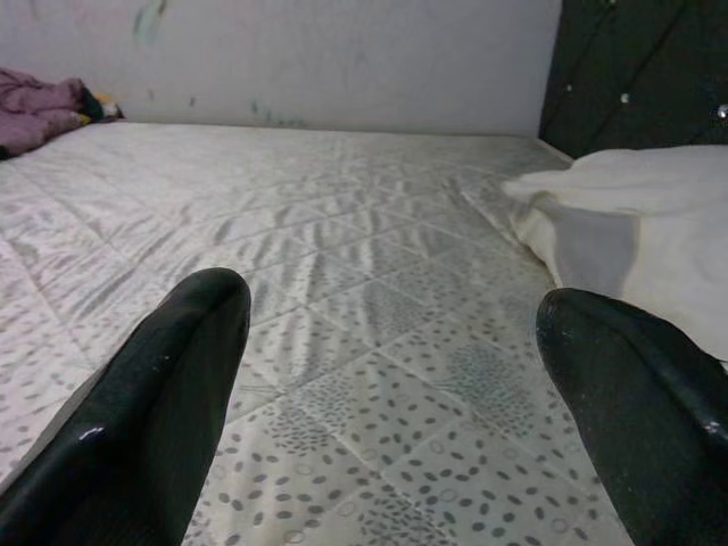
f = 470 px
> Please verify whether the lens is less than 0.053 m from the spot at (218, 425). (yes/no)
No
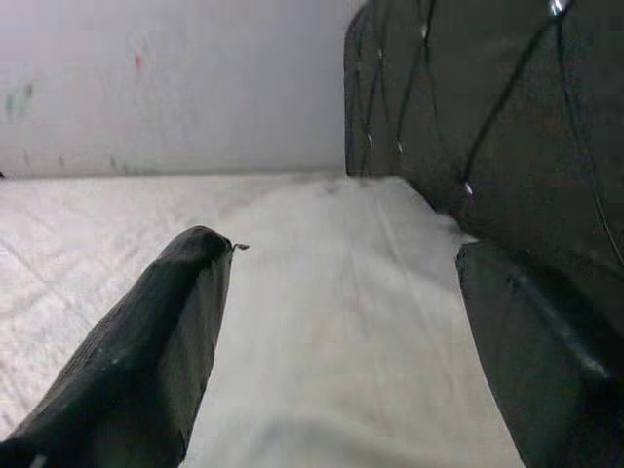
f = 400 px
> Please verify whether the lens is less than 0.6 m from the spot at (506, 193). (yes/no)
Yes
